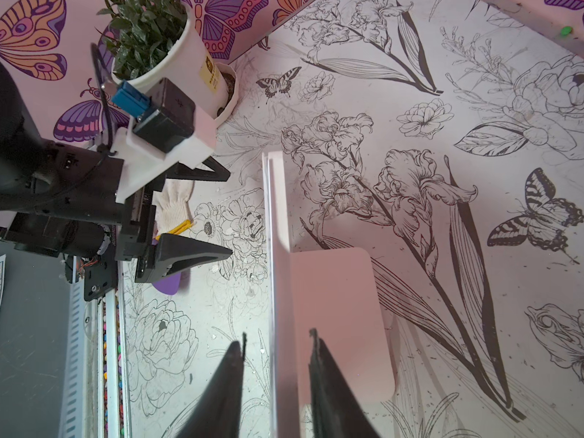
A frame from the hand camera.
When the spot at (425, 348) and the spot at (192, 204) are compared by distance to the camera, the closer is the spot at (425, 348).
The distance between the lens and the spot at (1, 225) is 31.1 cm.
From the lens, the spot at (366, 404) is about 26.2 cm away.
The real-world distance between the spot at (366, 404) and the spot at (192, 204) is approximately 36.3 cm.
